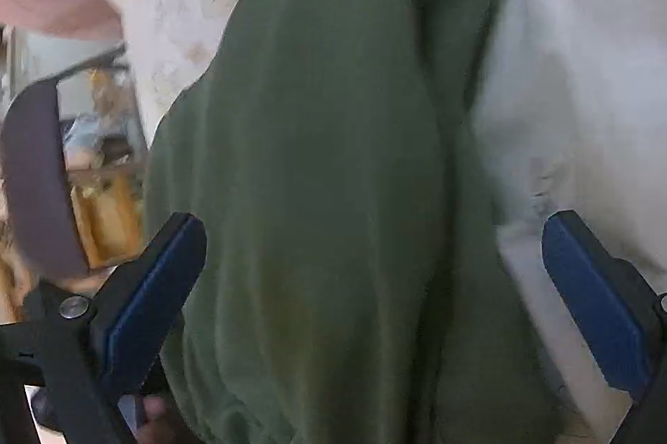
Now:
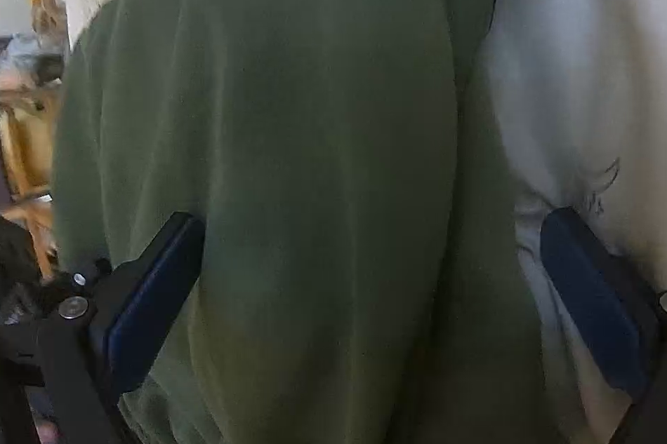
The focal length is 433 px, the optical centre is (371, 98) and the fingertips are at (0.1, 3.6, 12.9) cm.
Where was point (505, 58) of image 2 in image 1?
[481, 117]
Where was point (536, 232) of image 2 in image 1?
[535, 237]
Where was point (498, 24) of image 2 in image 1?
[476, 93]
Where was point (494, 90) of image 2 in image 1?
[477, 141]
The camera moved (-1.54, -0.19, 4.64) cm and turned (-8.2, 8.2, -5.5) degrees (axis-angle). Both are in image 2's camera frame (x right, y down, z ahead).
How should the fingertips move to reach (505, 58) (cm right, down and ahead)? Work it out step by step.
In image 1: (481, 117)
Lens distortion: small
Without the rotation = (481, 117) rotated by (8.2, -8.2, 5.5) degrees = (418, 62)
Parallax in x = 418 - 505 = -87 px
Pixels from centre = 418 - 371 = 47 px
Depth = (focal length * move right - pixels from centre * move ahead) / parallax = (433 * (-1.54) - 47 * 4.64) / (-87) = (-666.82 - 218.08) / (-87) = -884.9 / (-87) = 10.2 cm
Right of the camera ≈ 3.3 cm
Down from the camera ≈ -1.0 cm
Offset = (right, down, depth) - fingertips = (3.3, -1.0, 10.2) - (0.1, 3.6, 12.9) = (3.2, -4.6, -2.7) cm
Would closing now pinch that exact spot? no
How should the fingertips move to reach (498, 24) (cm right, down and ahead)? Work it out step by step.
In image 1: (476, 93)
Lens distortion: small
Without the rotation = (476, 93) rotated by (8.2, -8.2, 5.5) degrees = (416, 38)
Parallax in x = 416 - 498 = -82 px
Pixels from centre = 416 - 371 = 45 px
Depth = (focal length * move right - pixels from centre * move ahead) / parallax = (433 * (-1.54) - 45 * 4.64) / (-82) = (-666.82 - 208.8) / (-82) = -875.62 / (-82) = 10.7 cm
Right of the camera ≈ 3.3 cm
Down from the camera ≈ -1.9 cm
Offset = (right, down, depth) - fingertips = (3.3, -1.9, 10.7) - (0.1, 3.6, 12.9) = (3.2, -5.5, -2.2) cm
Would closing now pinch that exact spot? no
